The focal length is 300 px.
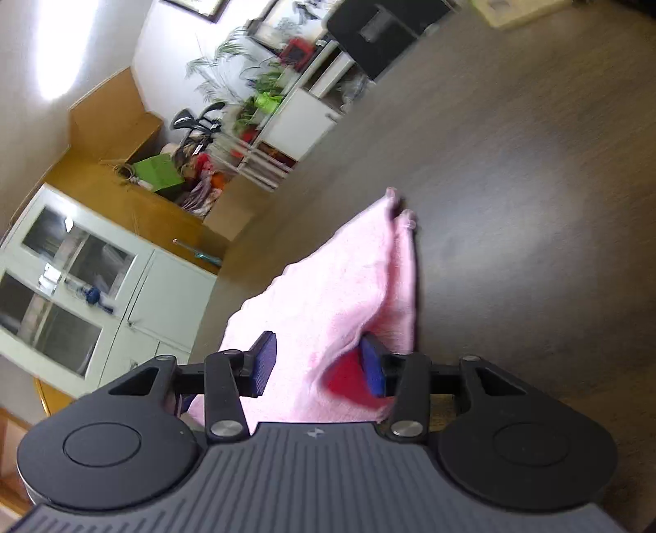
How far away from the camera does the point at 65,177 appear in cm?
144.6

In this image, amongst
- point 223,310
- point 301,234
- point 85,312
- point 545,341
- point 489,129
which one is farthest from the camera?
point 85,312

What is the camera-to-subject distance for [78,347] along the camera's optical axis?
38.65 inches

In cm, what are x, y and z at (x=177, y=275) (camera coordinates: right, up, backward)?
(-68.5, -3.3, -137.7)

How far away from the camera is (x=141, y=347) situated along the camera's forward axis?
3.781 feet

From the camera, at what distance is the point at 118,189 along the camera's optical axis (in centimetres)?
169.2

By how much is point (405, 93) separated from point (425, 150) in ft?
0.452

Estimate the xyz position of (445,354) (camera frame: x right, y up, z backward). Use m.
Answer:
(0.059, -0.039, -0.128)

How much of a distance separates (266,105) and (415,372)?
1.686m

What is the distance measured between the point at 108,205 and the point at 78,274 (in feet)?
2.255

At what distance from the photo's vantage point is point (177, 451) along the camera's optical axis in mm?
46

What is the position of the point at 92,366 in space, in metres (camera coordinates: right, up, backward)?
(-0.963, -0.415, -0.988)

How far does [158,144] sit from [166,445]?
2.753m

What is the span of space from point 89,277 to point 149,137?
1389 mm

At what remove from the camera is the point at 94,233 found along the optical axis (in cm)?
119.3

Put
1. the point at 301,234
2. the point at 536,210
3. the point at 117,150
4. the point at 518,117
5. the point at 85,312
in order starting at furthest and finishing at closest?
the point at 117,150
the point at 85,312
the point at 301,234
the point at 518,117
the point at 536,210

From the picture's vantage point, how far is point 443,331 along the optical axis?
136 millimetres

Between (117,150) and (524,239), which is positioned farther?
(117,150)

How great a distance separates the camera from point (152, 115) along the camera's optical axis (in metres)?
2.063

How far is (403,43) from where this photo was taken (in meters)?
0.763

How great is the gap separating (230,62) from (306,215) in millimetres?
1887

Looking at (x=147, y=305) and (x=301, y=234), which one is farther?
(x=147, y=305)

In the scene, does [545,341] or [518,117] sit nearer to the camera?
[545,341]
